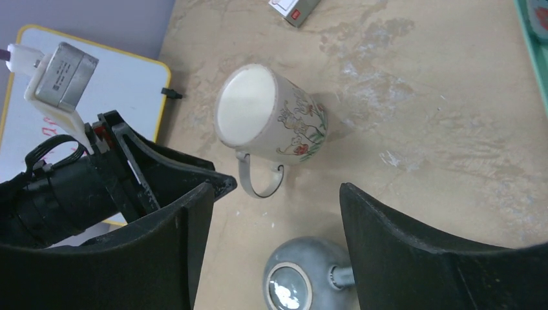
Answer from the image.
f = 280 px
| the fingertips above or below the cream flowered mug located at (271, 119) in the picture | Below |
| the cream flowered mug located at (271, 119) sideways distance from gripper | Left: 0.3 inches |
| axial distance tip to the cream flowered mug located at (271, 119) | 5.2 inches |
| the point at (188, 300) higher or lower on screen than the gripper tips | Lower |
